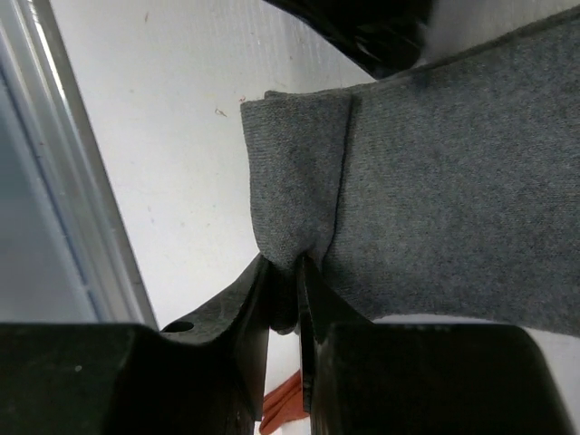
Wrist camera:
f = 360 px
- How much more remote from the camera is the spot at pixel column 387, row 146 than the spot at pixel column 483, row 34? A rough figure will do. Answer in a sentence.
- The depth gap between the spot at pixel column 483, row 34 and the farther spot at pixel column 387, row 146 is 2 cm.
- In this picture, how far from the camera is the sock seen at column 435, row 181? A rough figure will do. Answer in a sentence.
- In camera coordinates, the sock seen at column 435, row 181 has a depth of 12 cm.
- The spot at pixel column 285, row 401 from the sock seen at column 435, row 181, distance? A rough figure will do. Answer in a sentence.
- The spot at pixel column 285, row 401 and the sock seen at column 435, row 181 are 14 cm apart.
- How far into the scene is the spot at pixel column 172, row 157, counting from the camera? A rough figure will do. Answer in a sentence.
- Measured from the camera, the spot at pixel column 172, row 157 is 19 cm away.
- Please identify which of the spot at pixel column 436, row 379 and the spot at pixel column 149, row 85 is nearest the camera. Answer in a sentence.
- Checking the spot at pixel column 436, row 379 against the spot at pixel column 149, row 85, the one with less depth is the spot at pixel column 436, row 379.
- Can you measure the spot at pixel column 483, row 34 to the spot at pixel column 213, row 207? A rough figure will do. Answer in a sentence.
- The spot at pixel column 213, row 207 lies at a distance from the spot at pixel column 483, row 34 of about 14 cm.
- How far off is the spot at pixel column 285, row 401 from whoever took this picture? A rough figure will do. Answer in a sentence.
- From where the picture was taken, the spot at pixel column 285, row 401 is about 19 cm away.
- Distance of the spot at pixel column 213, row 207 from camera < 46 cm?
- yes
